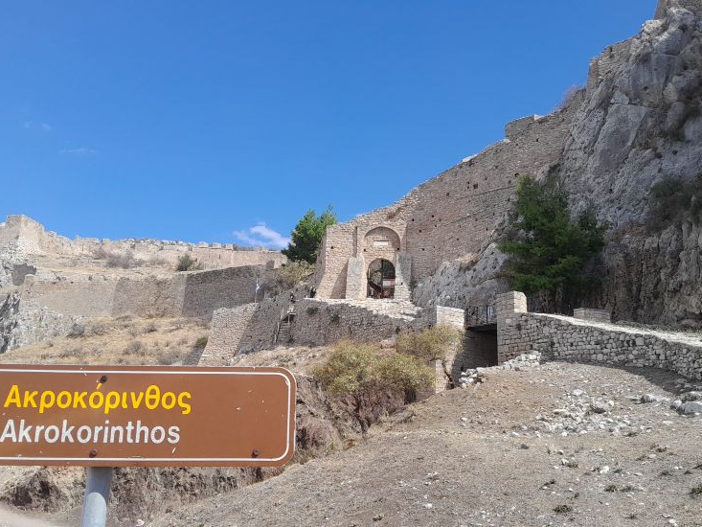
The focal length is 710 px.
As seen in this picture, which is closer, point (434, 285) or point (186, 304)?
point (434, 285)

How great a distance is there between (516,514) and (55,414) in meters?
7.11

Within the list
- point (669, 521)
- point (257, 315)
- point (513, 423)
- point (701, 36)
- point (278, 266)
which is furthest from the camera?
point (278, 266)

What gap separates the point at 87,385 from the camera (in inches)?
140

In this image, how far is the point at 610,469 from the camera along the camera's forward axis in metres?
10.2

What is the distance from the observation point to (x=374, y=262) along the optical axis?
3643 centimetres

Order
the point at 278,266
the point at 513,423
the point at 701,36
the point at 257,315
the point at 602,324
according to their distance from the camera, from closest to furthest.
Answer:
the point at 513,423 < the point at 602,324 < the point at 701,36 < the point at 257,315 < the point at 278,266

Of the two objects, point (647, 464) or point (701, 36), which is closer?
point (647, 464)

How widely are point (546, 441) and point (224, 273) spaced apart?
3301 cm

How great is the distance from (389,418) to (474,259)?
11.6 m

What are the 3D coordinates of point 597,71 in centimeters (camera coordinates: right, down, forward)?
(979, -765, 2882)

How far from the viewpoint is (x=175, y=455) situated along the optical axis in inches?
137

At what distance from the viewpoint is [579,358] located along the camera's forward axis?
16.4 metres

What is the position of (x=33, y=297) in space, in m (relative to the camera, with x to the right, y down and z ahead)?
(-19.43, 2.08, 42.71)

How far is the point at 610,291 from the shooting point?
842 inches

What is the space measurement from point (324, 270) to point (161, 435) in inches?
1091

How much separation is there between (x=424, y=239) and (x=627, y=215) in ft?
34.7

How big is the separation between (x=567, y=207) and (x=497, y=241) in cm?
258

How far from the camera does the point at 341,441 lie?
1445 cm

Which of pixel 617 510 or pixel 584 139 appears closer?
pixel 617 510

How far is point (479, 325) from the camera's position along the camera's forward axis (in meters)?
19.6

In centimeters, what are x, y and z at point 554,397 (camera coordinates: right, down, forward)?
(402, 265, 1429)

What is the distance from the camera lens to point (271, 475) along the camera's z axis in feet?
44.4
